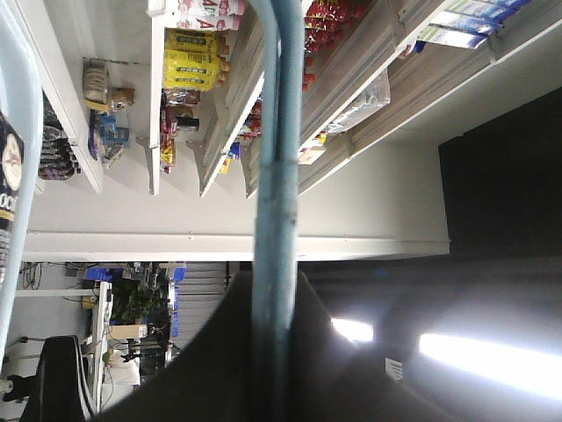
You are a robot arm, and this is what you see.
the surface at (111, 75) ↔ the surface at (248, 94) distance - 0.78 metres
the surface at (190, 374) observed depth - 0.07 metres
the surface at (190, 374) to the surface at (128, 171) straight line - 2.82 metres
the surface at (508, 47) depth from viewpoint - 1.15 metres
